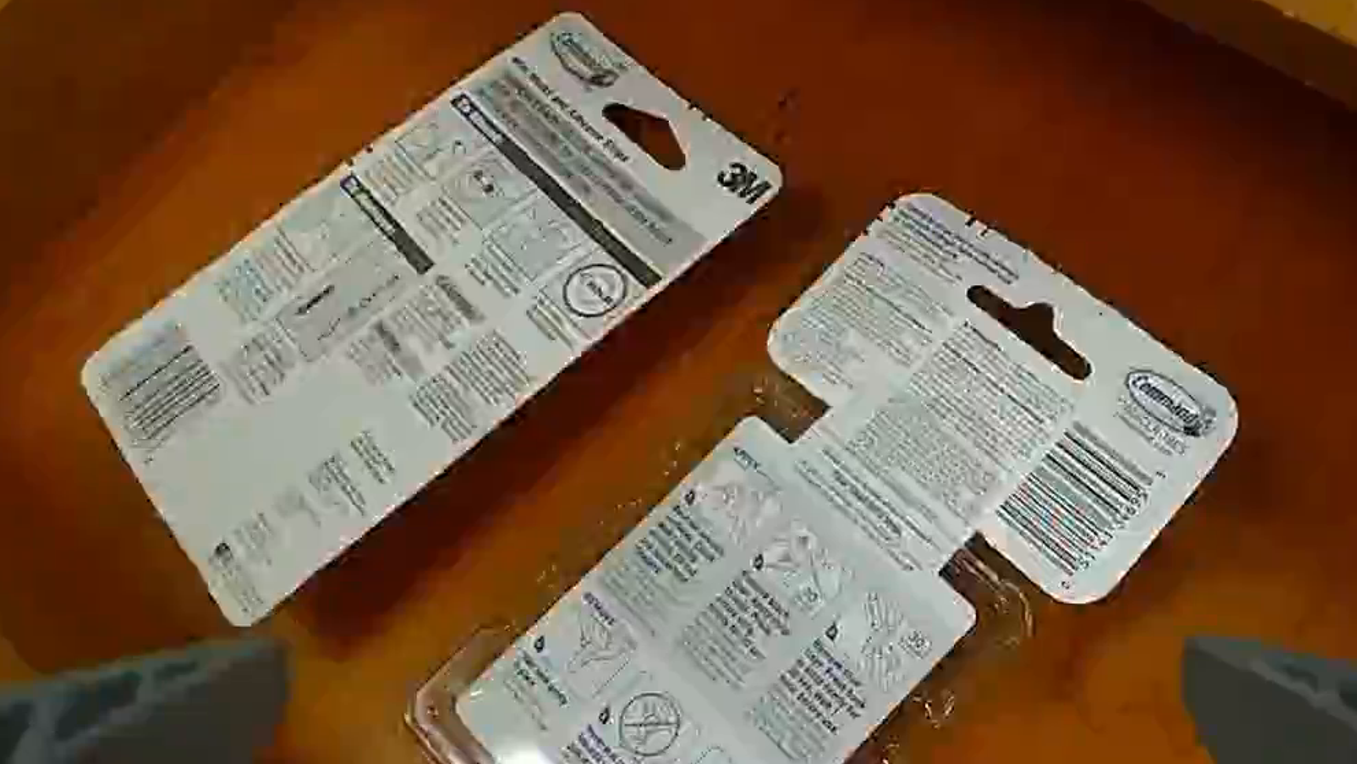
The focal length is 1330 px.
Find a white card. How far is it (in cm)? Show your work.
Pixel: (361, 340)
Edge pixels: (154, 504), (668, 89)
Apparent size = √((668 - 154)² + (504 - 89)²) = 661 px
Physical size ≈ 17.1 cm
Depth = focal length × physical size / apparent size = 1330 × 17.1 / 661 = 34.4 cm
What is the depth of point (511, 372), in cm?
32.1
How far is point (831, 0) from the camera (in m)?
0.389
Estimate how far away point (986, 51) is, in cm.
37.2
